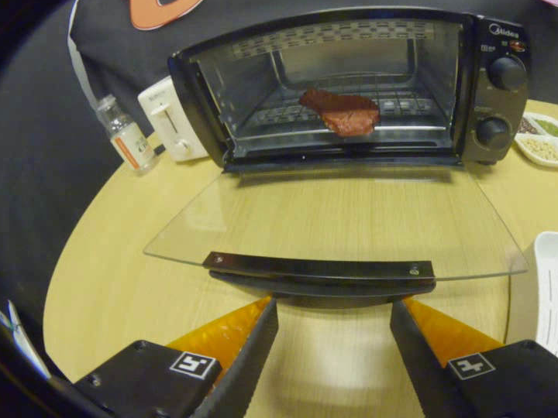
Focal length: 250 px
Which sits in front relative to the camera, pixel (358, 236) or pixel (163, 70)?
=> pixel (358, 236)
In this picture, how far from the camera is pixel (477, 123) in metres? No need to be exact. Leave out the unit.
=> 0.16
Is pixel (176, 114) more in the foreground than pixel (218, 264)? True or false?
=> False.
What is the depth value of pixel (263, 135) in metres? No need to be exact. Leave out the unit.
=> 0.28
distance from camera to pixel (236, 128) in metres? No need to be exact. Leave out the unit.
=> 0.29
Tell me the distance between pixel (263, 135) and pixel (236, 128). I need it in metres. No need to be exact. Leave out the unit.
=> 0.04
